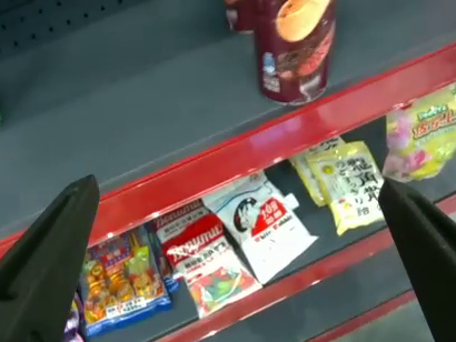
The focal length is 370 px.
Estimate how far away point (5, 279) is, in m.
0.086
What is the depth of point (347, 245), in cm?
69.9
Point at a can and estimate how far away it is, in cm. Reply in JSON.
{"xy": [295, 22], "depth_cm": 27.3}
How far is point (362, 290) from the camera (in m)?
1.041
